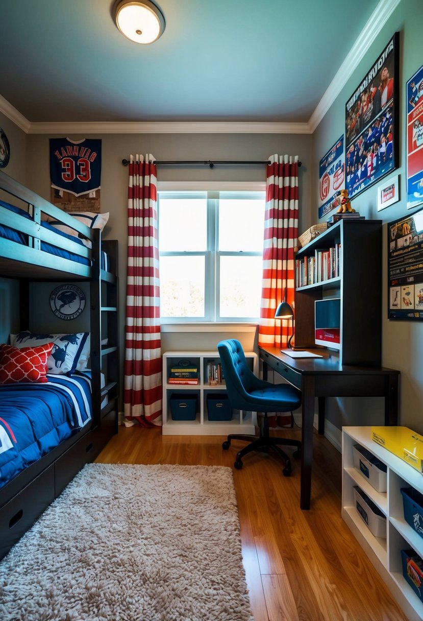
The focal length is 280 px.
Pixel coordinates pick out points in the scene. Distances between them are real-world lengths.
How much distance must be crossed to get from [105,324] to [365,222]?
2.42 m

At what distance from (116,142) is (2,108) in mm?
967

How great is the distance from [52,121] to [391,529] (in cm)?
394

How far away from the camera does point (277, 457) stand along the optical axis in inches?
83.7

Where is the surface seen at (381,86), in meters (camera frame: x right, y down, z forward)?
(1.03, -1.35, 1.67)

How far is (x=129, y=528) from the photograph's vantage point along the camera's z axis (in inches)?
55.3

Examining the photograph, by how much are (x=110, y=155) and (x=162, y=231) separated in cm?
90

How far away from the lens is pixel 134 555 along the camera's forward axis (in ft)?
4.07

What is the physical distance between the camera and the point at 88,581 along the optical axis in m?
1.12

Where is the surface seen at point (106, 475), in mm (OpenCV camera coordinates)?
(-709, 1110, 1865)

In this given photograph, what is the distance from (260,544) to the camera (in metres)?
1.33

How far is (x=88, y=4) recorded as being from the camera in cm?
163

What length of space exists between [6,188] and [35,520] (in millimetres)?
1696

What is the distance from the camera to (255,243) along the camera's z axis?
291 cm

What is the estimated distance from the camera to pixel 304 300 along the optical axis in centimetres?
257

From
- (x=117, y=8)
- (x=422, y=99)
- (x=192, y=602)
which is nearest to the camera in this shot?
(x=192, y=602)

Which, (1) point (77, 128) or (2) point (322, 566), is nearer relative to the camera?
(2) point (322, 566)

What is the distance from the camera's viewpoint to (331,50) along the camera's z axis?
1.95 m

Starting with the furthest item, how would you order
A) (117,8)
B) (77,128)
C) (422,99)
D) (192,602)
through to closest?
(77,128) > (117,8) > (422,99) > (192,602)

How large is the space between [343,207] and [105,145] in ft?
7.80

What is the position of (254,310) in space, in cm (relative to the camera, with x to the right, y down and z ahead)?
(45, 0, 291)

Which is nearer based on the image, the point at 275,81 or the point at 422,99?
the point at 422,99

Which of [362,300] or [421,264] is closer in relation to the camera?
[421,264]
